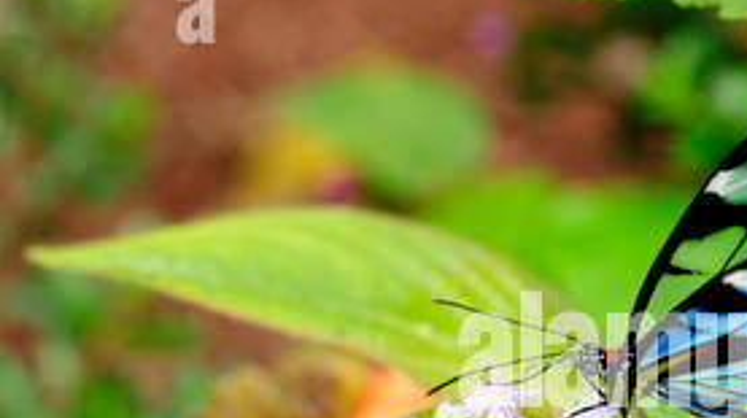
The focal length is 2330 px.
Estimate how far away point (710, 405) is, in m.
0.25
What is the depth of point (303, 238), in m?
0.33
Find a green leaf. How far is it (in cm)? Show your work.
Pixel: (319, 279)
Edges: (33, 252), (535, 284)
Apparent size = sqrt((535 - 33)^2 + (284 - 252)^2) = 503 px
Physical size: about 6.9 cm
Depth = focal length * physical size / apparent size = 2330 * 6.9 / 503 = 32.0 cm
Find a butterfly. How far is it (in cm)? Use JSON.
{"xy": [745, 295], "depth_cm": 25.0}
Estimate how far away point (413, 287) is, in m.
0.32
